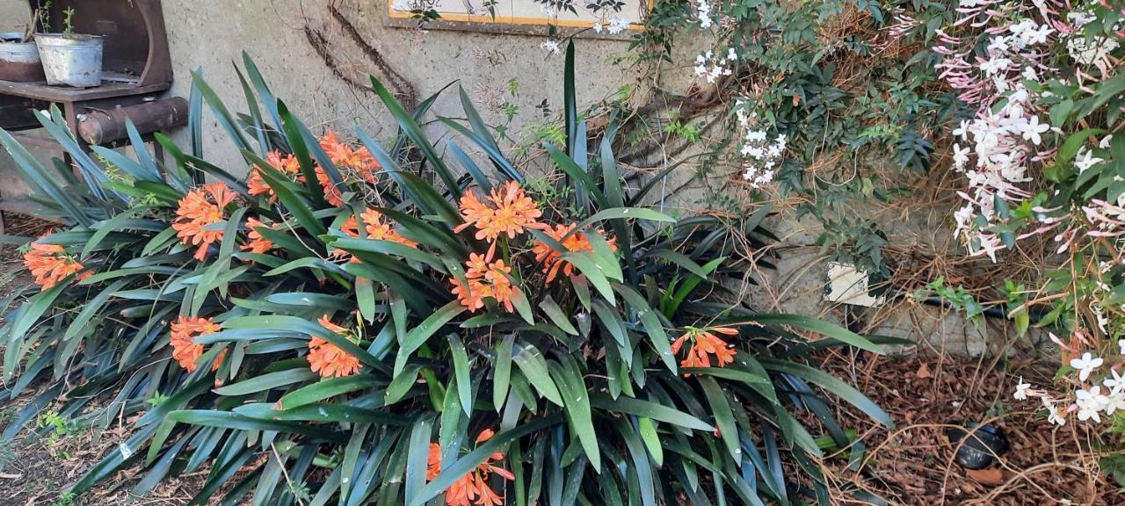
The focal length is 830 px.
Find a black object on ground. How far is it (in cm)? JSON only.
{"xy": [977, 444], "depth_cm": 168.6}
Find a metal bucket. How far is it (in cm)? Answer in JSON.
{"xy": [71, 59], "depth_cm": 253.6}
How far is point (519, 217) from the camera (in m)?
1.499
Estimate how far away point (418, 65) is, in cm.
236.7
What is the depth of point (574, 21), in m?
2.095
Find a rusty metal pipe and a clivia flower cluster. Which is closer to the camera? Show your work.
Rusty metal pipe: pixel (135, 113), depth ≈ 260.6 cm
Clivia flower cluster: pixel (52, 264), depth ≈ 191.7 cm
Compare the depths: 191.7 < 260.6
Closer: clivia flower cluster
